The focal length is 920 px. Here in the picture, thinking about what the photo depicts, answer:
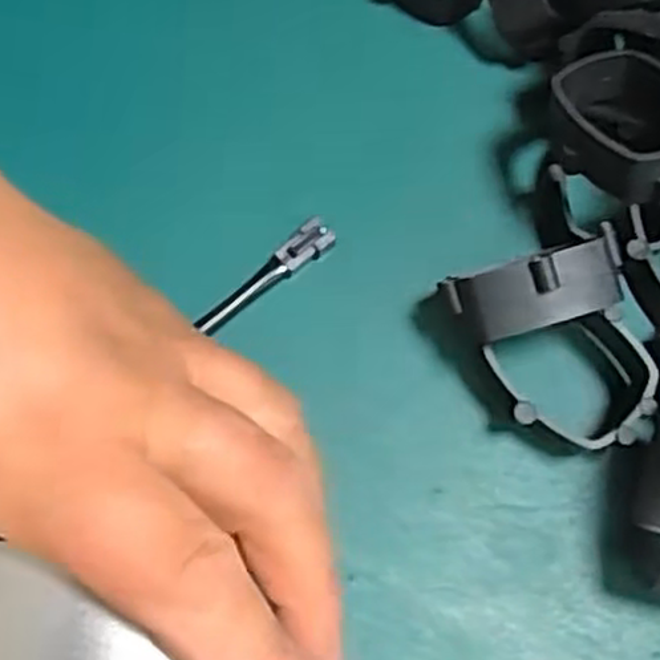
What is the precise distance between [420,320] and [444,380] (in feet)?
0.06

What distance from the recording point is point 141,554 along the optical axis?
0.605 feet

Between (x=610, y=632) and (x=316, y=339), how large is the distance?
111 millimetres

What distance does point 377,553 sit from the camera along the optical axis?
0.26 metres

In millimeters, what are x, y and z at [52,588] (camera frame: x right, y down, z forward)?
(-58, 53, 203)

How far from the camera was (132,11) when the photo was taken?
0.42 metres

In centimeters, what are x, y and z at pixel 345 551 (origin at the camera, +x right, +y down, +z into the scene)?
(0.4, 5.8, 25.7)

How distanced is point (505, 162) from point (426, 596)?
0.14m

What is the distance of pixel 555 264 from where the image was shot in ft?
0.80

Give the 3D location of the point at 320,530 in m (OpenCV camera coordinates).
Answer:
(-0.002, 0.043, 0.213)

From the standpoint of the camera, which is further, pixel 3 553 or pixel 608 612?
pixel 608 612

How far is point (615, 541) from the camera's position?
10.34 inches

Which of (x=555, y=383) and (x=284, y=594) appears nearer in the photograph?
(x=284, y=594)

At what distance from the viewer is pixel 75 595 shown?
0.20m

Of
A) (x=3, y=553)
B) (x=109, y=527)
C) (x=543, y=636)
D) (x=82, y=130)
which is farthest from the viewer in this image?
(x=82, y=130)

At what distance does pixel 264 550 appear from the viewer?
0.684ft

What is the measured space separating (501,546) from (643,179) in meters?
0.11

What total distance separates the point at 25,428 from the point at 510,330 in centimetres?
12.6

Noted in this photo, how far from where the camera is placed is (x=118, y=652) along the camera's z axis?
20.0cm

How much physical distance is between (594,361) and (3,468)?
0.565 feet

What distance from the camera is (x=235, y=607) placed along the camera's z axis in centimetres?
18.8

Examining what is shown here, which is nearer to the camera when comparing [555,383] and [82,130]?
[555,383]

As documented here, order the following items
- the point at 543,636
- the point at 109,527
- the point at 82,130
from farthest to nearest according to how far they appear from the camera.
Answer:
the point at 82,130, the point at 543,636, the point at 109,527
